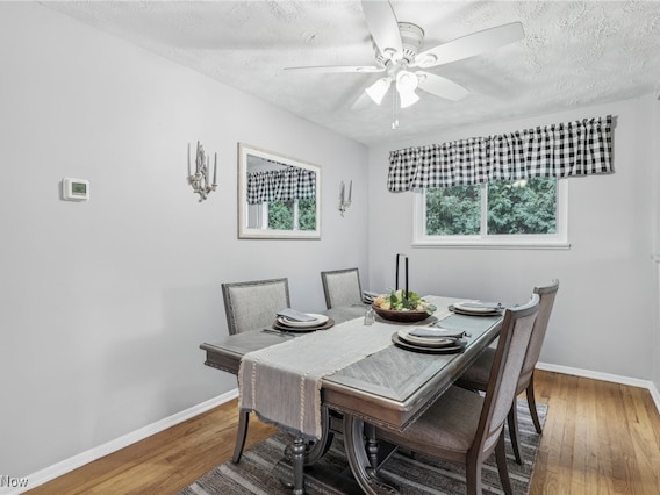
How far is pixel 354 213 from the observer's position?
165 inches

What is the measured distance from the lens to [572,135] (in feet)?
10.2

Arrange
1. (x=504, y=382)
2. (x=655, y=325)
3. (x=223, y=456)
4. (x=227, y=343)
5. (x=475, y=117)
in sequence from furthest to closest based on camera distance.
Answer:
(x=475, y=117) → (x=655, y=325) → (x=223, y=456) → (x=227, y=343) → (x=504, y=382)

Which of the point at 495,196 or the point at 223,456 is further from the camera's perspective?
the point at 495,196

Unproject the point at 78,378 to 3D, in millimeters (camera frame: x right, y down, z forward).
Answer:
(-1332, 693, 1962)

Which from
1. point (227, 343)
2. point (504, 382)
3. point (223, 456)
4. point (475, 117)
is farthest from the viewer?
point (475, 117)

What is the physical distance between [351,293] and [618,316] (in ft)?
7.35

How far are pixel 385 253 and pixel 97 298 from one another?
2.99 meters

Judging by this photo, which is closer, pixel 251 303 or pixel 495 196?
pixel 251 303

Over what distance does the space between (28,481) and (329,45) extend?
2.74 meters

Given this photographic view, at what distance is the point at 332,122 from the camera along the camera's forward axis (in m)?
3.55

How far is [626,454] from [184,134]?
327 cm

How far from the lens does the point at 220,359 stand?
5.37 feet

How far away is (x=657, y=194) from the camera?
2.77m

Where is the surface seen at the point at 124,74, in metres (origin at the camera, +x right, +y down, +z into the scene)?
(-1.19, -1.00, 2.14)

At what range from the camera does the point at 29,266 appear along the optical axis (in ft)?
5.87

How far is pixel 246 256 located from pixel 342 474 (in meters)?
1.67

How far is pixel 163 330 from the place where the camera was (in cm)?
238

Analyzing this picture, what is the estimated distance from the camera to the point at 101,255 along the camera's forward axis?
2050mm

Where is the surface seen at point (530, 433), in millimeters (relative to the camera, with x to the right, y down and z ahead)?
(1247, 1159, 2265)

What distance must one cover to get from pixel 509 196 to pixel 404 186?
107cm

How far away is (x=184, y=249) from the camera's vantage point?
8.10ft

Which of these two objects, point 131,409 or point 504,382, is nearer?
point 504,382
